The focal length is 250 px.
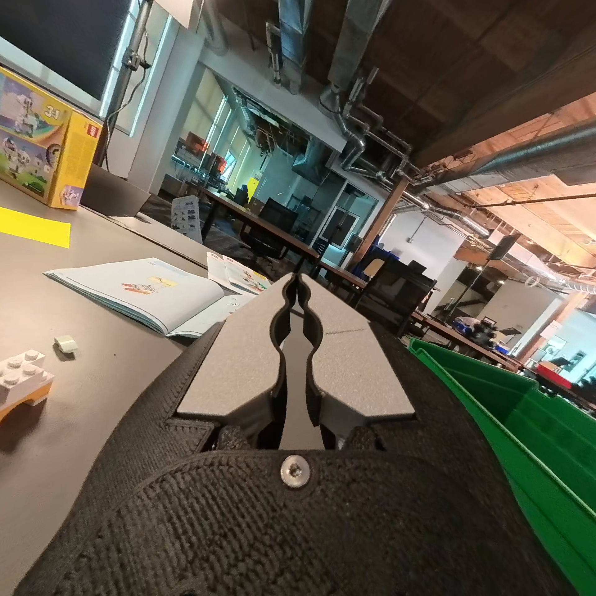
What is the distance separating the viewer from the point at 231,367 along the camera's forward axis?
0.078 metres

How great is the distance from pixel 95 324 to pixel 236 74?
18.784 feet

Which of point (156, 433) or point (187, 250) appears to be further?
point (187, 250)

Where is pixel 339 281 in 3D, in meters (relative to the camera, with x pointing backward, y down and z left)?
(-2.464, -0.161, -0.408)

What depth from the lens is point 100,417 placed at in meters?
0.150

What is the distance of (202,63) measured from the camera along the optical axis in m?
4.281

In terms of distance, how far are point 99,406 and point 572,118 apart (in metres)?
4.205

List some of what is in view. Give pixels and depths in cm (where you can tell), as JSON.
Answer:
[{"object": "yellow sheet", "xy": [35, 227], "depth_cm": 30.4}, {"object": "glossy green bin", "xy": [503, 419]}, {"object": "open booklet", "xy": [142, 293], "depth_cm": 27.9}, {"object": "started build", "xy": [22, 383], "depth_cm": 12.2}, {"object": "grey counter", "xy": [106, 354], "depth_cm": 19.2}]

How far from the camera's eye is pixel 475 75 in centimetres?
305.9

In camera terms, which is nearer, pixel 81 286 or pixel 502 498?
pixel 502 498

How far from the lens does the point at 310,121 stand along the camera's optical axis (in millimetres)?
4504

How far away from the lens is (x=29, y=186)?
0.369 m

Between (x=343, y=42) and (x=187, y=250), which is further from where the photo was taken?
(x=343, y=42)

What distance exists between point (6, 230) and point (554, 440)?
693mm

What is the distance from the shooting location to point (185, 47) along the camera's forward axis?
161.10 inches

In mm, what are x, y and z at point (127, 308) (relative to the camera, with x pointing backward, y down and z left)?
(-243, 10, 165)

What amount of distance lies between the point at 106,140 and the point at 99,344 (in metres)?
0.725

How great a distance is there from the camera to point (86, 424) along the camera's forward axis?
0.143 m
